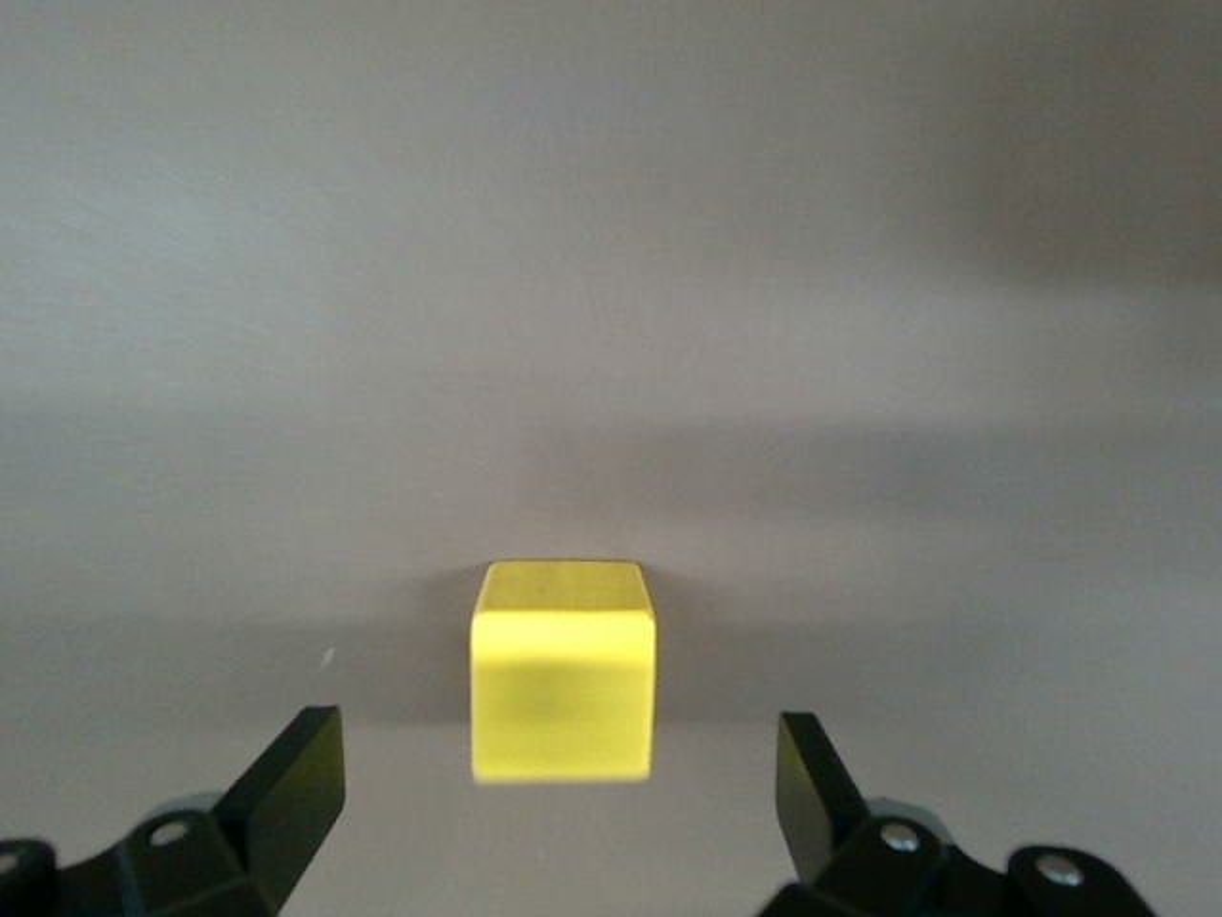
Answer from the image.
Operator: Would the block go between two walls 0.092 metres apart? (yes/no)
Robot: Yes.
Operator: depth of the block
Use metres. Reply in plain English.
Robot: It's 0.202 metres away.
